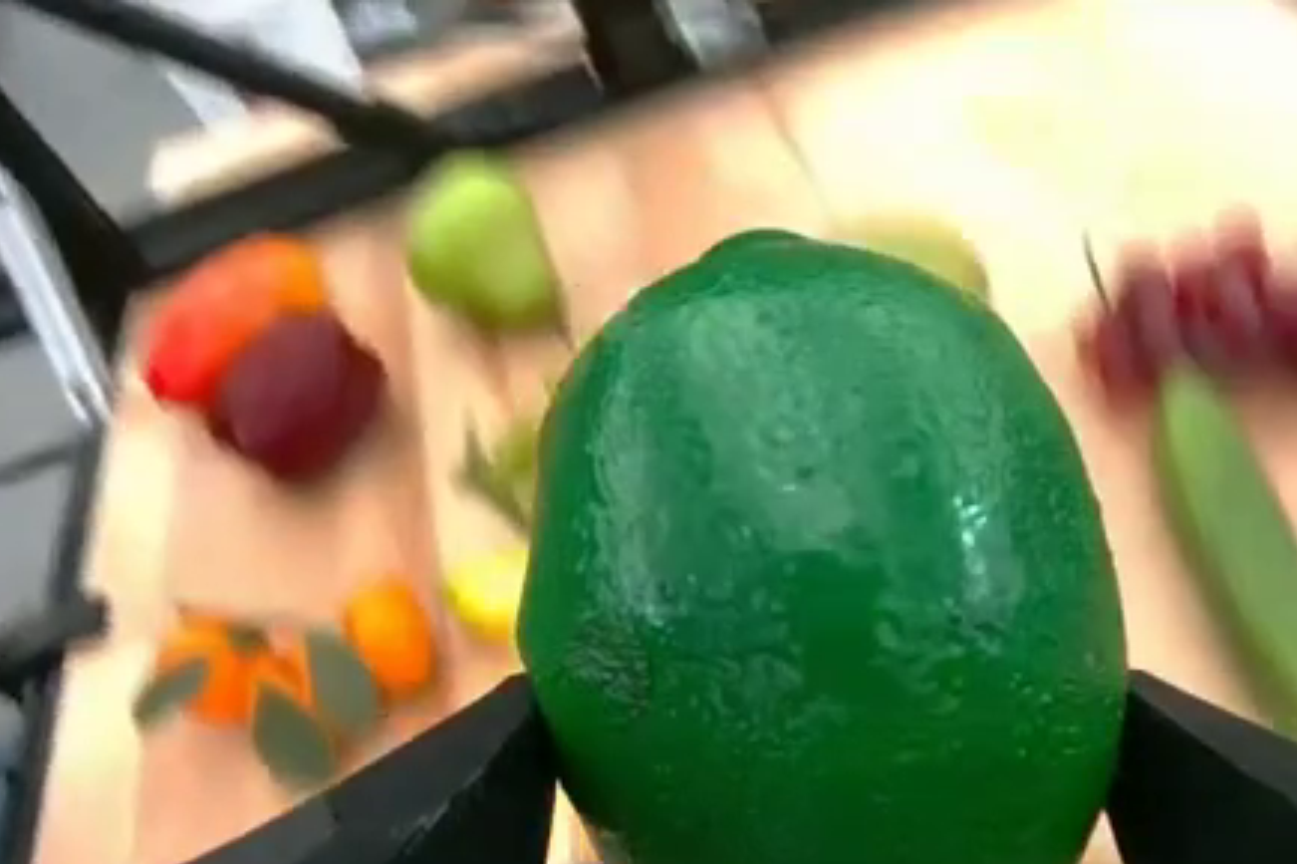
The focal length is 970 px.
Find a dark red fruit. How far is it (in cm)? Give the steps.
Pixel: (300, 390)
Edge pixels: (243, 452), (353, 342)
Size in the image = √((353 − 243)² + (452 − 342)²) = 156 px
Actual size ≈ 7.1 cm
Depth = focal length × actual size ÷ size in the image = 970 × 7.1 ÷ 156 = 44.1 cm
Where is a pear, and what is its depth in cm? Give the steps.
Pixel: (473, 237)
Edge pixels: (407, 240), (542, 240)
Size in the image = 542 − 407 = 135 px
Actual size ≈ 6.7 cm
Depth = focal length × actual size ÷ size in the image = 970 × 6.7 ÷ 135 = 48.1 cm
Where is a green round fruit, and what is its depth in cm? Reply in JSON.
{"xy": [820, 626], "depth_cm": 7.9}
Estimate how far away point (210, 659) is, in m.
0.37
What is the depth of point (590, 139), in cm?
60.8
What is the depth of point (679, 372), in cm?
8.6
